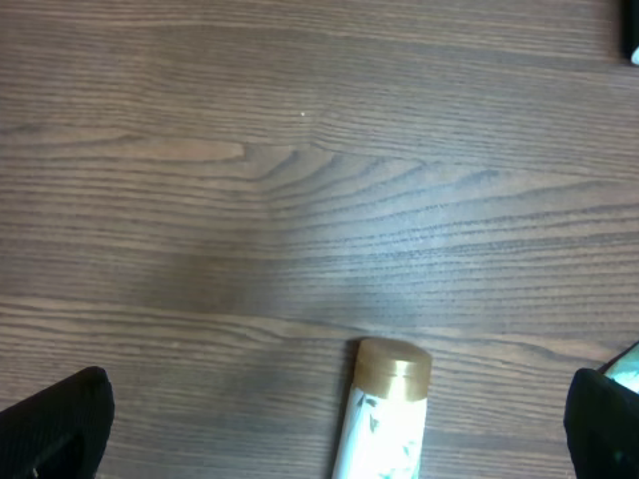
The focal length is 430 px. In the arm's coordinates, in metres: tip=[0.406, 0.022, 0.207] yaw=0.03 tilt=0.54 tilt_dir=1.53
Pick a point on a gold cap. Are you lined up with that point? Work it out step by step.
Gold cap: at (392, 363)
Spot straight below the gripper: (318, 313)
Error right in the image ≈ 0.044 m
Error up in the image ≈ -0.026 m
Image right, in the arm's axes = (cos(yaw), sin(yaw)) = (cos(0.03), sin(0.03)) = (1.000, 0.030)
Image up, in the arm's axes = (-sin(yaw), cos(yaw)) = (-0.030, 1.000)
Move = error right × image right + error up × image up = 0.044 × (1.000, 0.030) + (-0.026) × (-0.030, 1.000) = (0.045, -0.025) m
New position = tip + move = (0.406, 0.022) + (0.045, -0.025) = (0.451, -0.003) m
Distance to move = √(0.045² + (-0.025)²) = 0.051 m
Lined up (within 0.02 m)? 0.051 ≥ 0.02, so no
